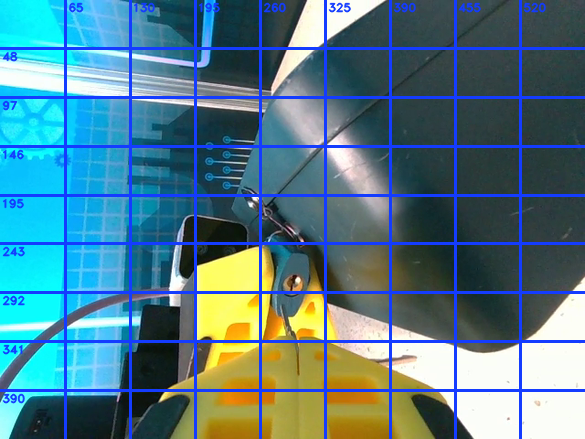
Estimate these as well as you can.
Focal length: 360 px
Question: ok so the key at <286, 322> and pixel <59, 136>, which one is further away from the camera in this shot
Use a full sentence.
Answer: Of the key at <286, 322> and pixel <59, 136>, the more remote from the camera is pixel <59, 136>.

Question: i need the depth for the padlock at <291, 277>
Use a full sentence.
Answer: Seen from the camera, the padlock at <291, 277> lies at a depth of 128 mm.

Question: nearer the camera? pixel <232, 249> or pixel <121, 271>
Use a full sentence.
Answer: From the camera's viewpoint, the closer of pixel <232, 249> and pixel <121, 271> is pixel <232, 249>.

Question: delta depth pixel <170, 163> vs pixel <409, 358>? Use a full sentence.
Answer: The range offset of pixel <170, 163> beyond pixel <409, 358> is 508 mm.

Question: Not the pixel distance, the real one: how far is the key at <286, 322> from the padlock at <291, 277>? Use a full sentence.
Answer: The actual distance between the key at <286, 322> and the padlock at <291, 277> is close to 16 mm.

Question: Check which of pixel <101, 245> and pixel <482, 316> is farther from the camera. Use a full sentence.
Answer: Of the pair pixel <101, 245> and pixel <482, 316>, the one farther out is pixel <101, 245>.

